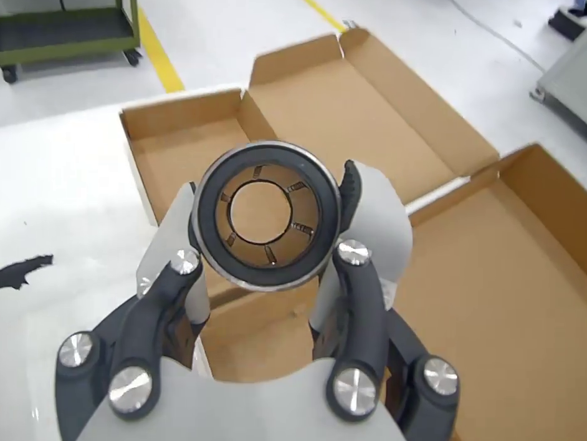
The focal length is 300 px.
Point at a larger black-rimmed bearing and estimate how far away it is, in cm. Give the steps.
Position in the image: (286, 260)
Endpoints: (266, 141), (266, 290)
Size in the image = 290 - 141 = 149 px
Real size: about 5.3 cm
Depth = focal length * real size / size in the image = 300 * 5.3 / 149 = 10.7 cm
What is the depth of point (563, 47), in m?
2.968
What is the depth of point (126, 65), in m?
1.493
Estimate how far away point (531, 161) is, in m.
0.296
